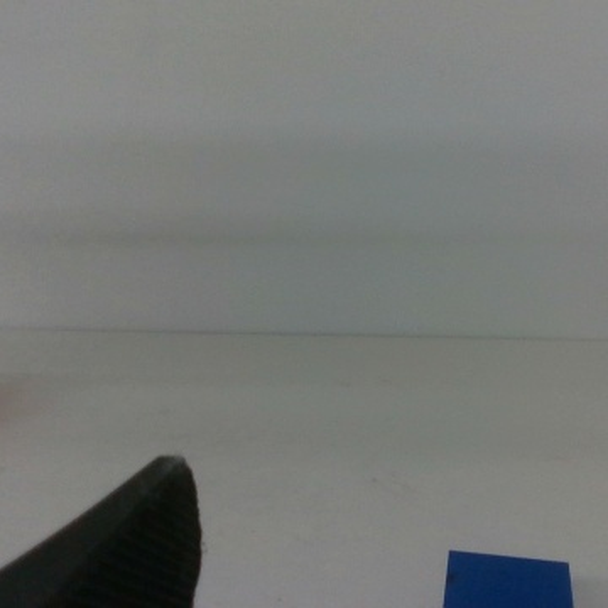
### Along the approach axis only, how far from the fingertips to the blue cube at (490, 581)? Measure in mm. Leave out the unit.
167

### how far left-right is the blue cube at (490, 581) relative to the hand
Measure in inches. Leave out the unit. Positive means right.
+1.4

